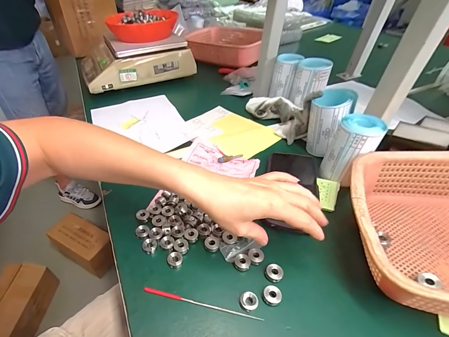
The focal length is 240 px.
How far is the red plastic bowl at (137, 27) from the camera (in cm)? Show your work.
Edge pixels: (105, 24), (178, 16)
Real span ≈ 21.8 cm
Span in the image = √((178 − 105)² + (24 − 16)²) = 73 px
Depth = focal length × real span / span in the image = 240 × 21.8 / 73 = 71.7 cm
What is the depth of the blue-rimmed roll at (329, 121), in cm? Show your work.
Edge pixels: (350, 89), (307, 152)
Real span ≈ 13.4 cm
Span in the image = √((350 − 307)² + (152 − 89)²) = 76 px
Depth = focal length × real span / span in the image = 240 × 13.4 / 76 = 42.3 cm
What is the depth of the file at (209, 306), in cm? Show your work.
Edge pixels: (143, 288), (263, 321)
Real span ≈ 14.2 cm
Span in the image = √((263 − 143)² + (321 − 288)²) = 124 px
Depth = focal length × real span / span in the image = 240 × 14.2 / 124 = 27.5 cm
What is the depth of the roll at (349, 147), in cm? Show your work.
Edge pixels: (369, 115), (333, 181)
Real span ≈ 11.8 cm
Span in the image = √((369 − 333)² + (181 − 115)²) = 75 px
Depth = focal length × real span / span in the image = 240 × 11.8 / 75 = 37.8 cm
